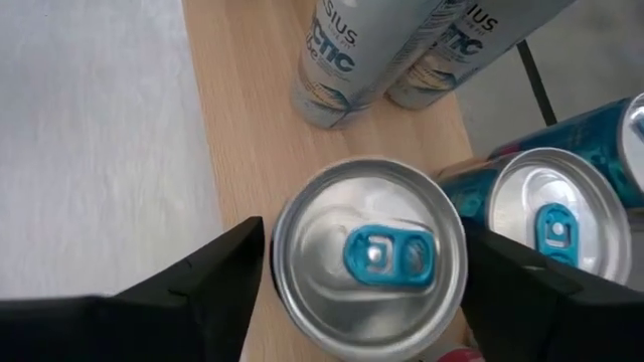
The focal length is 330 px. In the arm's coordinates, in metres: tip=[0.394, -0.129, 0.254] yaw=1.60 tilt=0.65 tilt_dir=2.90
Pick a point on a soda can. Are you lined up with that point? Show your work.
Soda can: at (370, 255)
Going straight down, the gripper lands at: (350, 235)
Error right in the picture ≈ -0.002 m
Error up in the picture ≈ -0.008 m
Picture right, in the arm's axes = (cos(yaw), sin(yaw)) = (cos(1.60), sin(1.60)) = (-0.029, 1.000)
Picture up, in the arm's axes = (-sin(yaw), cos(yaw)) = (-1.000, -0.029)
Move = error right · picture right + error up · picture up = -0.002 · (-0.029, 1.000) + (-0.008) · (-1.000, -0.029) = (0.008, -0.002) m
New position = tip + move = (0.394, -0.129) + (0.008, -0.002) = (0.402, -0.131) m
Distance to move = √(0.008² + (-0.002)²) = 0.008 m
Lined up (within 0.02 m)? 0.008 < 0.02, so yes
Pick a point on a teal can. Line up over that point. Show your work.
Teal can: at (548, 217)
Going straight down, the gripper lands at: (350, 235)
Error right in the picture ≈ 0.059 m
Error up in the picture ≈ 0.004 m
Picture right, in the arm's axes = (cos(yaw), sin(yaw)) = (cos(1.60), sin(1.60)) = (-0.029, 1.000)
Picture up, in the arm's axes = (-sin(yaw), cos(yaw)) = (-1.000, -0.029)
Move = error right · picture right + error up · picture up = 0.059 · (-0.029, 1.000) + 0.004 · (-1.000, -0.029) = (-0.006, 0.059) m
New position = tip + move = (0.394, -0.129) + (-0.006, 0.059) = (0.388, -0.070) m
Distance to move = √((-0.006)² + 0.059²) = 0.059 m
Already lined up (within 0.02 m)? 0.059 ≥ 0.02, so no
